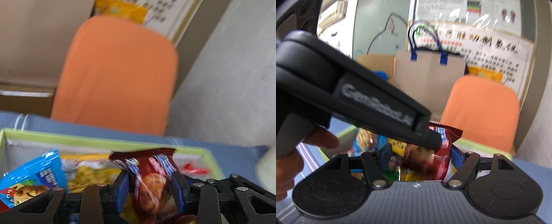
Operator: I'd like the distance from the camera to the blue snack packet @ (35, 179). I need it in meters. Return JSON.
Robot: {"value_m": 0.145}
Operator: What's the straight distance from the blue snack packet @ (35, 179) over to the brown paper bag @ (26, 27), in meters? Return JSON.
Robot: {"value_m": 0.567}
Operator: distance camera the brown paper bag @ (26, 27)
I need it in meters. Return JSON.
Robot: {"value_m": 0.526}
Operator: Who is nearer to the camera, the brown chocolate-chip cookie packet @ (148, 175) or the point at (41, 155)? Return JSON.
Robot: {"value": "brown chocolate-chip cookie packet @ (148, 175)"}
Operator: I need to know which is nearer the camera, the point at (208, 73) or the point at (143, 161). Return JSON.
Robot: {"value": "point at (143, 161)"}
Operator: Compare the point at (39, 186) with the point at (53, 56): which one is closer to the camera? Return JSON.
Robot: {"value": "point at (39, 186)"}
Operator: I'd like the distance from the camera to the point at (149, 50). I need it in meters. Return JSON.
Robot: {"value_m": 0.605}
